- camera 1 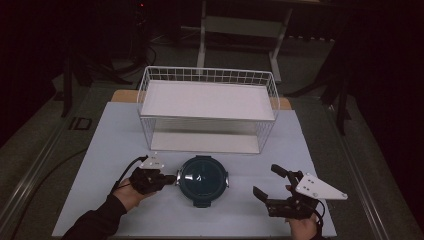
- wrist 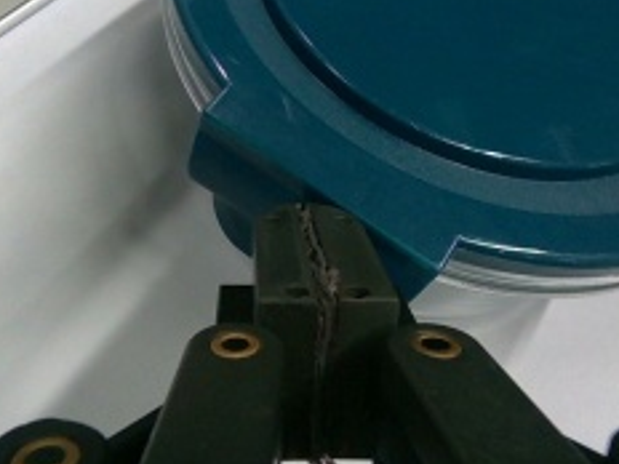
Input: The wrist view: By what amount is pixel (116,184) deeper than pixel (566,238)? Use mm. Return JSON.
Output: {"value_mm": 72}
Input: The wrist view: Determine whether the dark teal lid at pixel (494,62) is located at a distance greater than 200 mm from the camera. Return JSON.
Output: {"value": false}
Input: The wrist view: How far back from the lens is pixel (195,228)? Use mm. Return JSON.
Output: {"value_mm": 169}
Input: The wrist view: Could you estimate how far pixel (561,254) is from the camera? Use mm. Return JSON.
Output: {"value_mm": 95}
